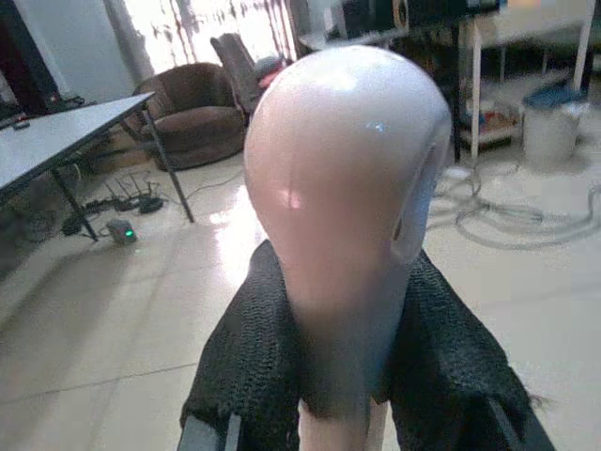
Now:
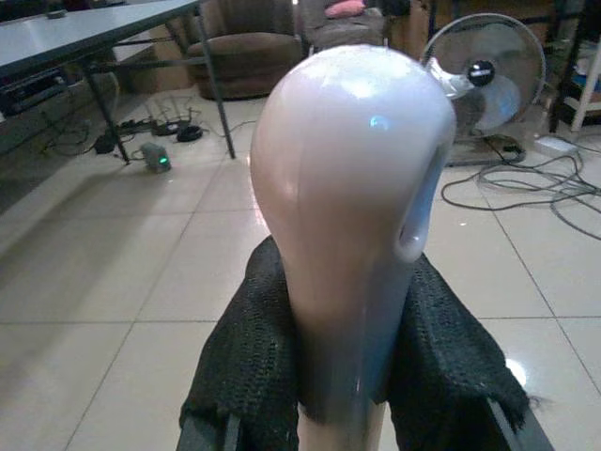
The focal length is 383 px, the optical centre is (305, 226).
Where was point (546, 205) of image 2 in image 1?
[453, 223]
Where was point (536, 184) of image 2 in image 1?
[445, 207]
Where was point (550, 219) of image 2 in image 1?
[456, 234]
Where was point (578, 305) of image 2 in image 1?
[477, 299]
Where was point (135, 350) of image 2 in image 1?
[120, 402]
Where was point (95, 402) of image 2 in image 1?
out of view
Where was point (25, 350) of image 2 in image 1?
[18, 422]
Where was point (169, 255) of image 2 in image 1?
[142, 316]
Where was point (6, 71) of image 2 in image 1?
out of view
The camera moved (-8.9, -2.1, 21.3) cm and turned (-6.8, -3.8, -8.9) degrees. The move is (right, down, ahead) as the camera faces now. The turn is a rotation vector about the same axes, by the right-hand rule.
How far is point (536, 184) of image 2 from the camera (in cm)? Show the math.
Same point in image 1: (445, 207)
Lens distortion: small
With the camera's turn undone = (445, 207) rotated by (6.8, 3.8, 8.9) degrees = (481, 185)
Parallax in x = 481 - 536 = -55 px
Pixels from centre = 481 - 305 = 176 px
Depth = (focal length × move right - pixels from centre × move ahead) / parallax = (383 × (-8.9) - 176 × 21.3) / (-55) = (-3408.7 - 3748.8) / (-55) = -7157.5 / (-55) = 130.1 cm
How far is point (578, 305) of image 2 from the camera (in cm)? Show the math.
Same point in image 1: (477, 299)
Lens distortion: small
With the camera's turn undone = (477, 299) rotated by (6.8, 3.8, 8.9) degrees = (494, 282)
Parallax in x = 494 - 578 = -84 px
Pixels from centre = 494 - 305 = 189 px
Depth = (focal length × move right - pixels from centre × move ahead) / parallax = (383 × (-8.9) - 189 × 21.3) / (-84) = (-3408.7 - 4025.7) / (-84) = -7434.4 / (-84) = 88.5 cm
